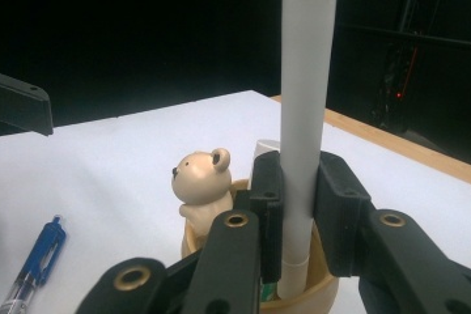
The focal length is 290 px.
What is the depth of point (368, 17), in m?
1.252
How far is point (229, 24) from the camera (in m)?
1.169
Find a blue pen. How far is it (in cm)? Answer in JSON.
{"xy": [32, 268], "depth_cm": 17.5}
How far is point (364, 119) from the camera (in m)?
1.526
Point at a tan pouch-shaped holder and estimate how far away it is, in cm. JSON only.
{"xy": [315, 291], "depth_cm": 9.0}
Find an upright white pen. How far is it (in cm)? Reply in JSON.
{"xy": [302, 123], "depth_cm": 7.6}
